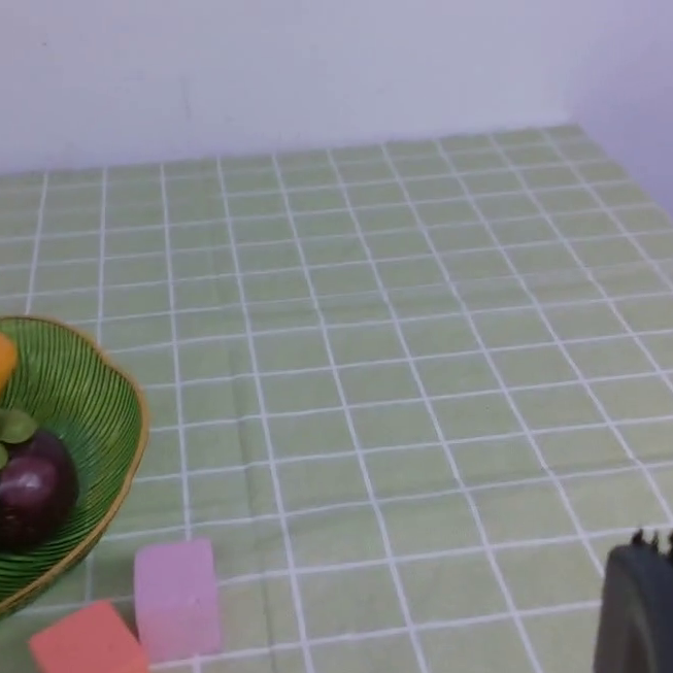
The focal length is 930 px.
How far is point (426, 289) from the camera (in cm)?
64.5
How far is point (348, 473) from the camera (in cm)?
50.6
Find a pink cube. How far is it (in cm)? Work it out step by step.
Position in the image: (177, 598)
Opposite edges: (169, 545), (183, 658)
Size in pixels = √((183 − 169)² + (658 − 545)²) = 114 px
Actual size ≈ 5.0 cm
Distance from the camera = focal length × actual size / size in pixels = 930 × 5.0 / 114 = 40.8 cm
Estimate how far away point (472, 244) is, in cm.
69.1
